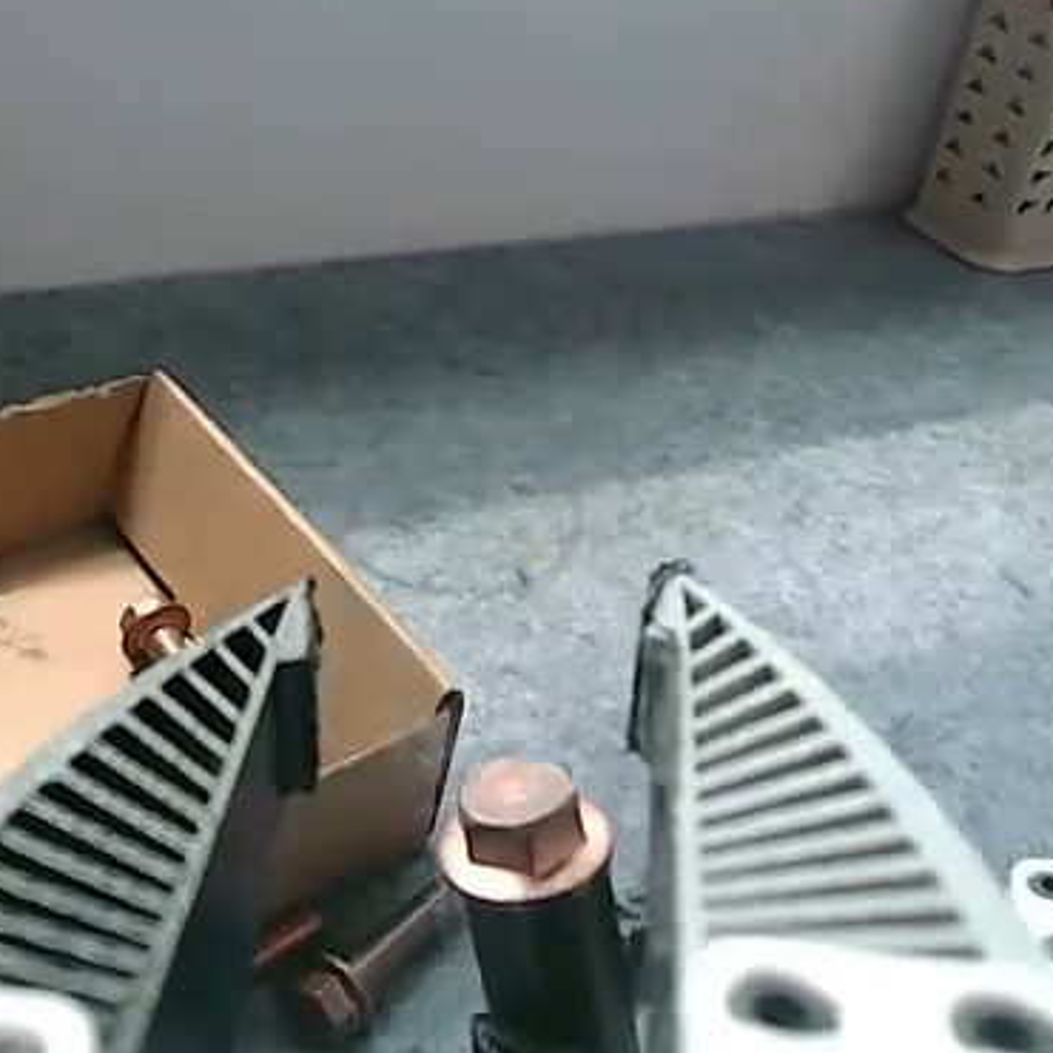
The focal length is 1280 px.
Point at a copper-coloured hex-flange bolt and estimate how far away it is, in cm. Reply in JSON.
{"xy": [152, 627], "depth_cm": 35.1}
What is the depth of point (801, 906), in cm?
8.3
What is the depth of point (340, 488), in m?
0.44
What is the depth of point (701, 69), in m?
0.59
